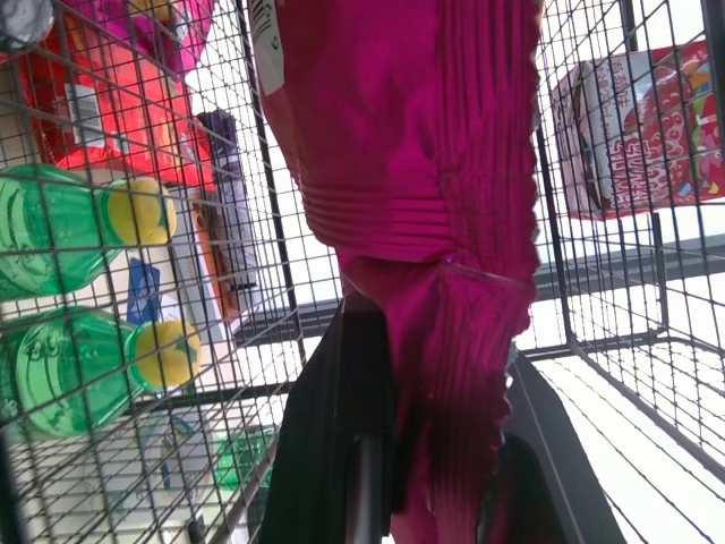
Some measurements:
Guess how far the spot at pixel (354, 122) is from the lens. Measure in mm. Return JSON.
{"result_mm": 69}
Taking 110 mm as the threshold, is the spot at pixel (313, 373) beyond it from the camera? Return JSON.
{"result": false}
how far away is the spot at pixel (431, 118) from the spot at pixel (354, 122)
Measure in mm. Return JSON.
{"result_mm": 13}
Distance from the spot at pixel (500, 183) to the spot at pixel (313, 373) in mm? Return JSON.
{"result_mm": 38}
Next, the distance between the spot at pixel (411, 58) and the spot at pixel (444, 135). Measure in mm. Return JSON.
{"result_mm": 11}
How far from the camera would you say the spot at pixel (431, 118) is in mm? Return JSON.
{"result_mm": 62}
